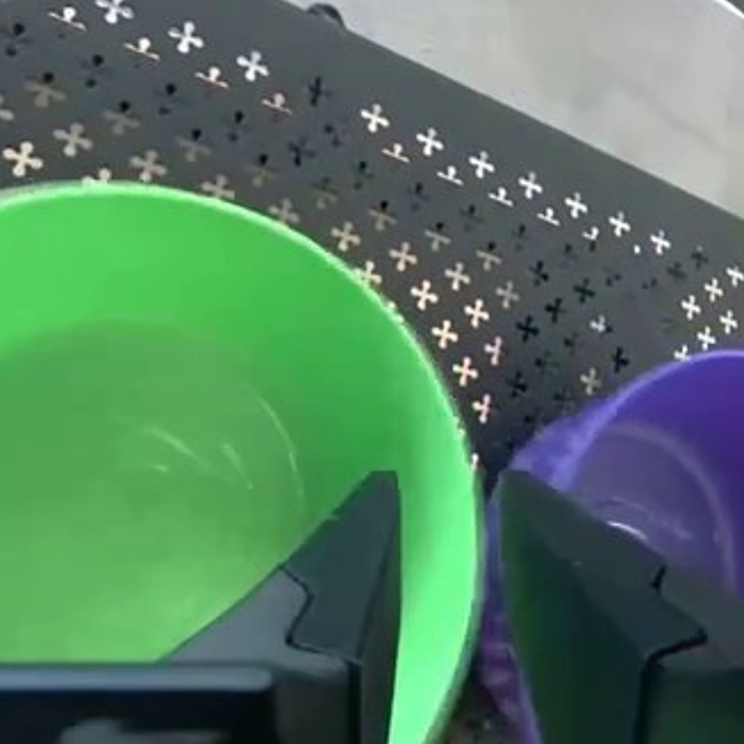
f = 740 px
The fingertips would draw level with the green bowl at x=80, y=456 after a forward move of 34 mm.
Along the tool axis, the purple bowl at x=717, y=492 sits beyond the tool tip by 92 mm.
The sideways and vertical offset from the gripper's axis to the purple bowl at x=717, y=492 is 83 mm right and 47 mm down.
